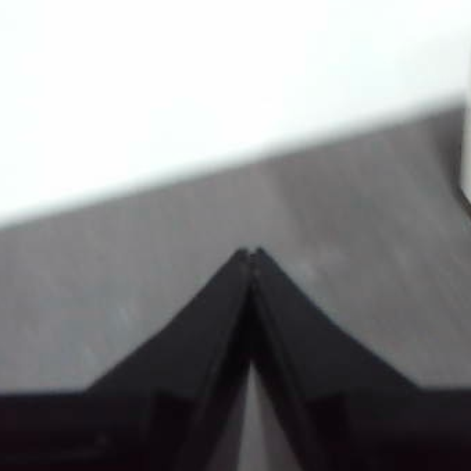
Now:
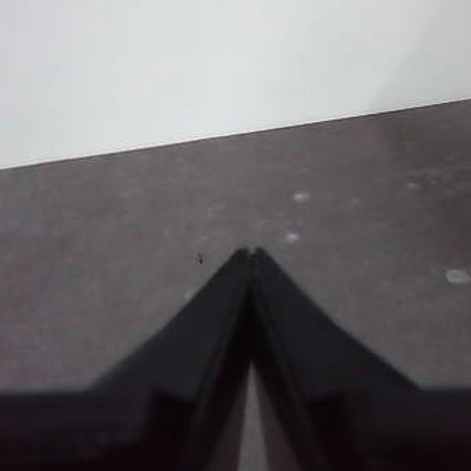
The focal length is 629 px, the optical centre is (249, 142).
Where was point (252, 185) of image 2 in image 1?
[162, 274]
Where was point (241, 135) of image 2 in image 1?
[143, 193]
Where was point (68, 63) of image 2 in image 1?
out of view
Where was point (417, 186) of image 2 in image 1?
[313, 272]
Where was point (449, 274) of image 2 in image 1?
hidden
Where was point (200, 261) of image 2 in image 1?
hidden
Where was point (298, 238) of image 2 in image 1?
hidden
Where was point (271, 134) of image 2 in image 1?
[173, 190]
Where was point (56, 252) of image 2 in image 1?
out of view
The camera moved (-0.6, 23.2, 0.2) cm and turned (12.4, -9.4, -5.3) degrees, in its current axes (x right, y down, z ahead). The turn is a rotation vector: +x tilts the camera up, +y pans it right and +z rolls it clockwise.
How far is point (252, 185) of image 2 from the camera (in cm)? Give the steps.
Same point in image 1: (162, 274)
Lens distortion: small
Without the rotation = (162, 274) rotated by (-12.4, 9.4, 5.3) degrees = (244, 418)
Disparity in y = 418 - 185 = 233 px
Pixels from centre = 418 - 142 = 276 px
Depth = (focal length * move down - pixels from centre * move ahead) / disparity = (629 * 23.2 - 276 * 0.2) / 233 = (14592.8 - 55.2) / 233 = 14537.6 / 233 = 62.4 cm
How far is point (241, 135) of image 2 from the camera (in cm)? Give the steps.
Same point in image 1: (143, 193)
Lens distortion: small
Without the rotation = (143, 193) rotated by (-12.4, 9.4, 5.3) degrees = (234, 327)
Disparity in y = 327 - 135 = 192 px
Pixels from centre = 327 - 142 = 185 px
Depth = (focal length * move down - pixels from centre * move ahead) / disparity = (629 * 23.2 - 185 * 0.2) / 192 = (14592.8 - 37) / 192 = 14555.8 / 192 = 75.8 cm
